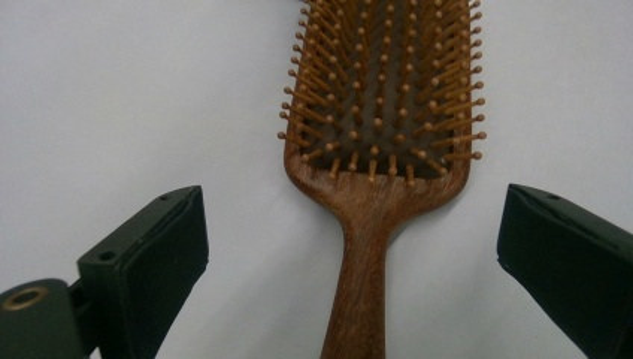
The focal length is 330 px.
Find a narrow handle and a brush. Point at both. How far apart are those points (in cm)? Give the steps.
Narrow handle: pixel (354, 337), depth: about 11.8 cm
Brush: pixel (378, 136), depth: about 13.4 cm
Gap across the image: about 7.6 cm
Depth gap = 13.4 - 11.8 = 1.6 cm
Distance = sqrt(gap across the image^2 + depth gap^2) = sqrt(7.6^2 + 1.6^2) = 7.8 cm
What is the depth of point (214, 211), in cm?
15.7
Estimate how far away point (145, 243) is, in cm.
6.5
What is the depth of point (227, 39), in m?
0.192
